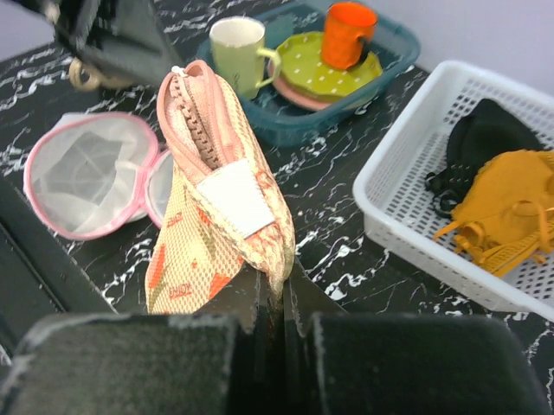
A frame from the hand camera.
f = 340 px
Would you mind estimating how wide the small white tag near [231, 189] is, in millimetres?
The physical width of the small white tag near [231, 189] comes out to 14 millimetres.
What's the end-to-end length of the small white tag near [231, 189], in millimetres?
In real life, the small white tag near [231, 189] is about 23 millimetres long.
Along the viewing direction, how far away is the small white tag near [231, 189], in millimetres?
The scene depth at the small white tag near [231, 189] is 105 millimetres.
